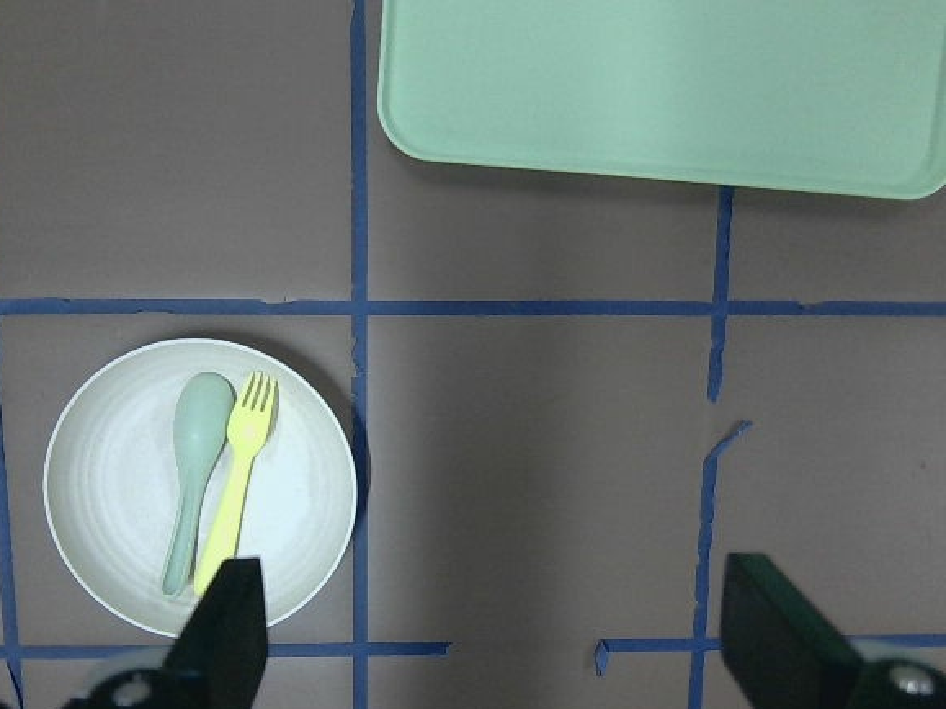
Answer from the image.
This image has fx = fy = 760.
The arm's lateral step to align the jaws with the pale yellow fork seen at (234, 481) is 15 centimetres left.
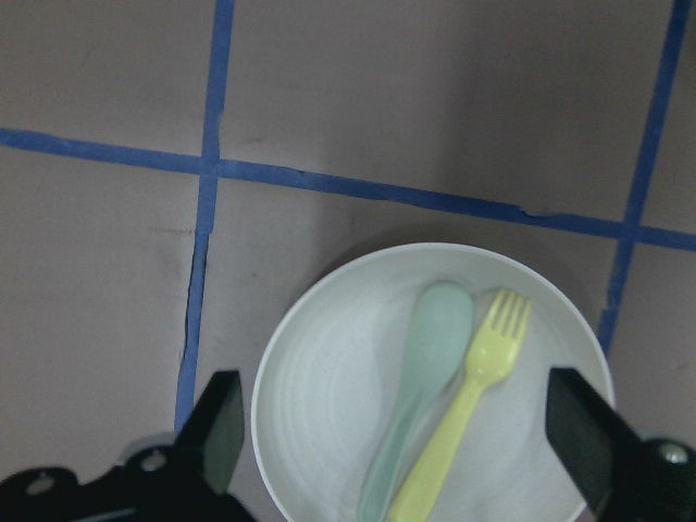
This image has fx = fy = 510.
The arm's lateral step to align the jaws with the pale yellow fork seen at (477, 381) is 5 centimetres right.
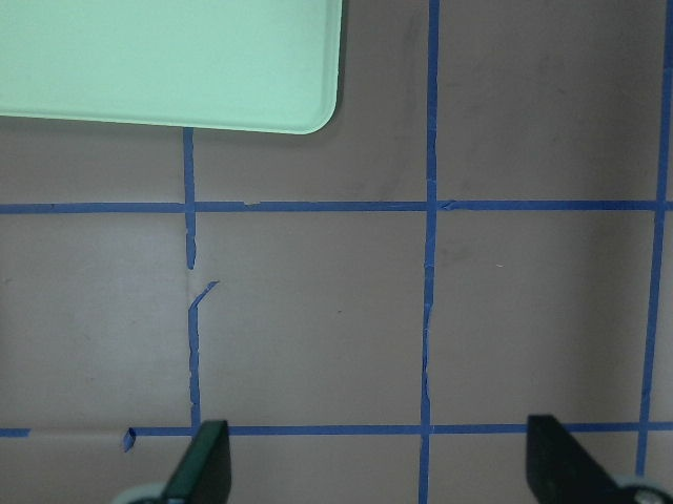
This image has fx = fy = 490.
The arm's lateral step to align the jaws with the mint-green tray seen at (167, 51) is 18 centimetres left.
